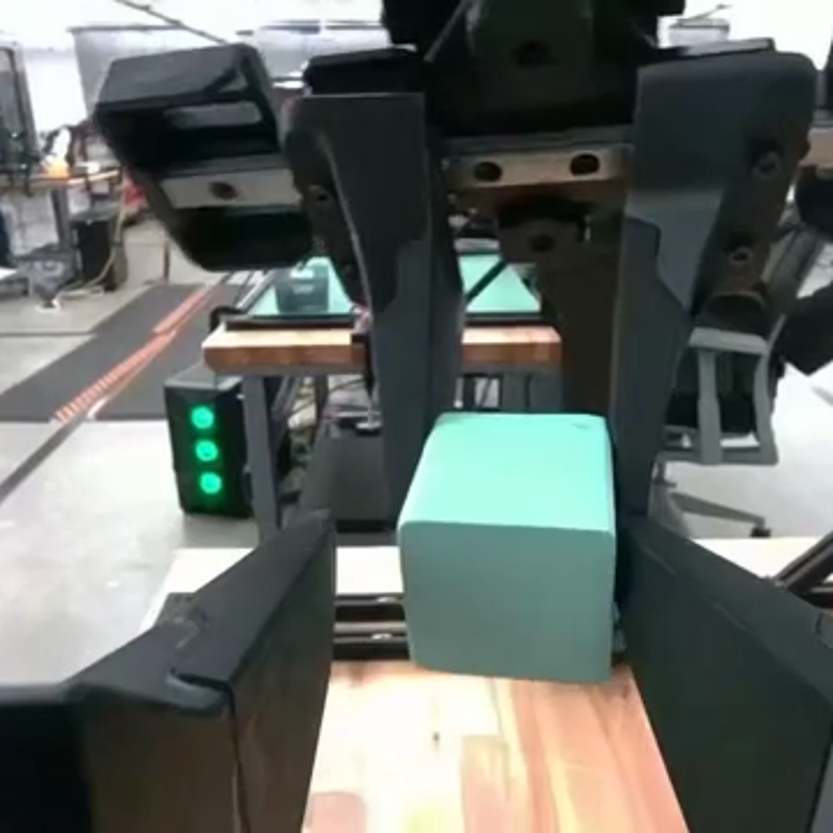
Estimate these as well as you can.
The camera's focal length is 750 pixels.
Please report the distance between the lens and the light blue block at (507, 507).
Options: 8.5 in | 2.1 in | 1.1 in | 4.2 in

4.2 in

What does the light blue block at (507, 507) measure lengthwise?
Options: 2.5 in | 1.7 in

1.7 in

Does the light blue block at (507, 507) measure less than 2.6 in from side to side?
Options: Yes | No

Yes

